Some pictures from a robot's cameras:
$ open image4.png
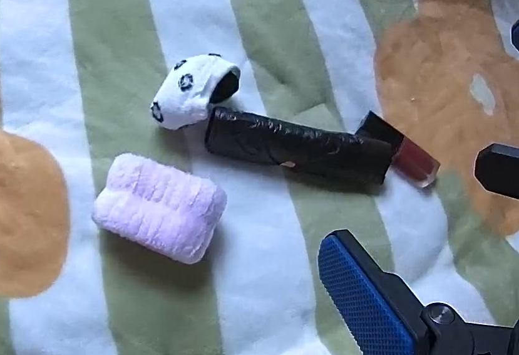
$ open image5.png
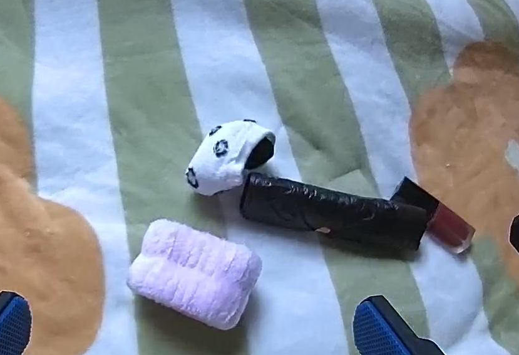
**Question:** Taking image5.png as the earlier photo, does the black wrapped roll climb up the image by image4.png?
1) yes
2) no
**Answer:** 1)

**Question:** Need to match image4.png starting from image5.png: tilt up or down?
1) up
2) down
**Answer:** 2)

